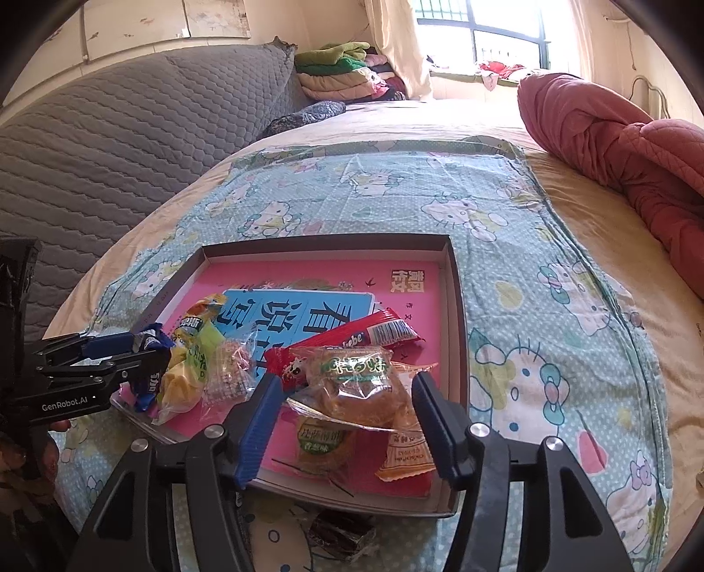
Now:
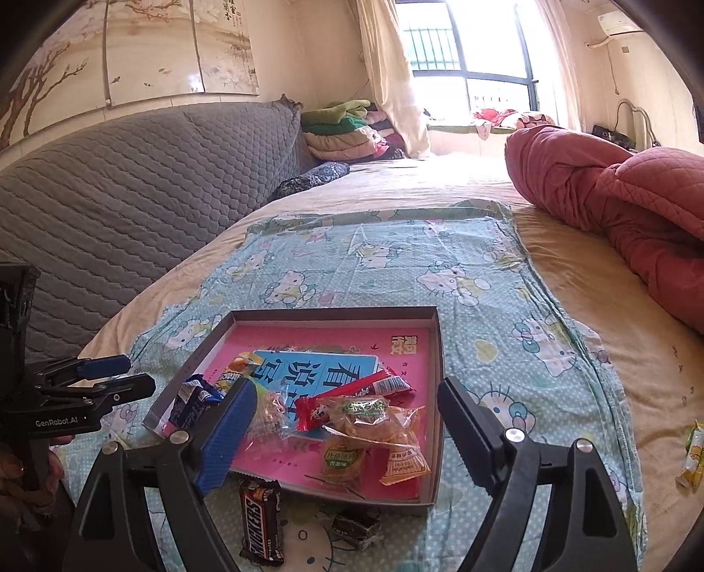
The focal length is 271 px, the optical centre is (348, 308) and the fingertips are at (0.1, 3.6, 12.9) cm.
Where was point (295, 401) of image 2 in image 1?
[266, 352]
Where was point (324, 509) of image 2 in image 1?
[300, 502]
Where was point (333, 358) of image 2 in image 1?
[318, 297]
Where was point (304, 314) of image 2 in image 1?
[285, 244]
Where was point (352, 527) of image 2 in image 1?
[337, 537]
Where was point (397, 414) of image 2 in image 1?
[401, 375]
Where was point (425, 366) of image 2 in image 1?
[435, 310]
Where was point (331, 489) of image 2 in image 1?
[309, 480]
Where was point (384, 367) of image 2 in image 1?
[382, 308]
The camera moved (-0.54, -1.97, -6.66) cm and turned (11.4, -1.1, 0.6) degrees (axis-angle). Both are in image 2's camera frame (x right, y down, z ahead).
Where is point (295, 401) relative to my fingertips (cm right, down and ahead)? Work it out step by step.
In image 1: (266, 352)
Lens distortion: small
With the camera's turn undone = (266, 352) rotated by (-11.4, 1.1, -0.6) degrees = (268, 410)
Shift in x = 268 - 295 = -27 px
Pixels from centre = 268 - 348 = -80 px
Depth = (focal length * move right - pixels from centre * move ahead) / shift = (271 * (-0.54) - (-80) * (-6.66)) / (-27) = (-146.34 - 532.8) / (-27) = -679.14 / (-27) = 25.2 cm
Right of the camera ≈ -5.2 cm
Down from the camera ≈ 9.1 cm
From the fingertips = (right, down, depth) - fingertips = (-5.2, 9.1, 25.2) - (0.1, 3.6, 12.9) = (-5.3, 5.5, 12.3) cm
Is that point where the fingertips would close? no
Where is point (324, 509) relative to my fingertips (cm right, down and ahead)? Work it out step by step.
In image 1: (300, 502)
Lens distortion: too large to triangulate
Estimated depth ≈ 17.3 cm
Right of the camera ≈ -2.0 cm
Down from the camera ≈ 16.2 cm
From the fingertips = (right, down, depth) - fingertips = (-2.0, 16.2, 17.3) - (0.1, 3.6, 12.9) = (-2.1, 12.6, 4.4) cm
Is that point where the fingertips would close? no
